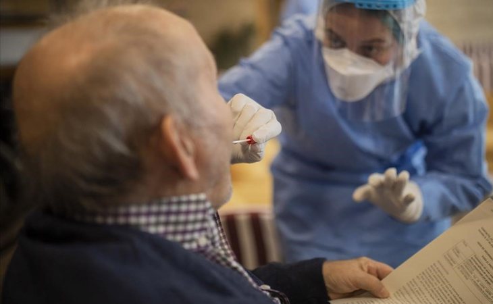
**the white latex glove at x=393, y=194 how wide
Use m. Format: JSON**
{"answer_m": 0.08}

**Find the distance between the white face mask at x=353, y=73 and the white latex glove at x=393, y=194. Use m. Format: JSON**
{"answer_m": 0.24}

